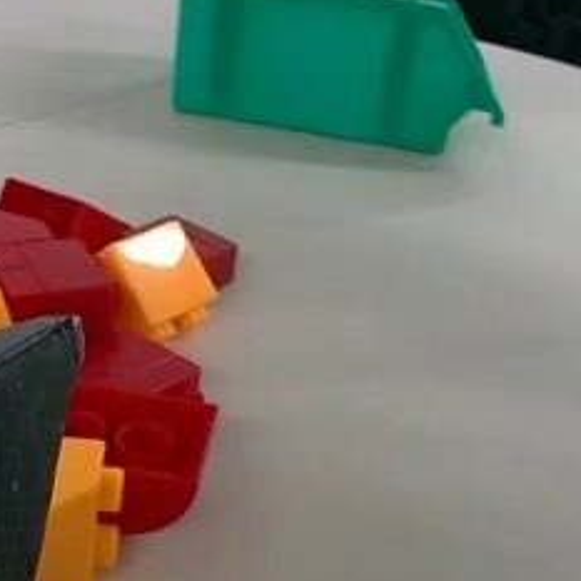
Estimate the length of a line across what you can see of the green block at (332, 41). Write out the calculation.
Real size ≈ 14.9 cm
Edge pixels: (180, 15), (485, 67)
Apparent size = √((485 − 180)² + (67 − 15)²) = 309 px
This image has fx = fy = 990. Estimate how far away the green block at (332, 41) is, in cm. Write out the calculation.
Depth = focal length × real size ÷ apparent size = 990 × 14.9 ÷ 309 = 47.7 cm
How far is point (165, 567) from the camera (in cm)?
22.0
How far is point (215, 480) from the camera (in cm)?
25.3
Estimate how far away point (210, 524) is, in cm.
23.6
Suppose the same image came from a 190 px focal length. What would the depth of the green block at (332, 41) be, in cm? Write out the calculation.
Depth = focal length × real size ÷ apparent size = 190 × 14.9 ÷ 309 = 9.2 cm
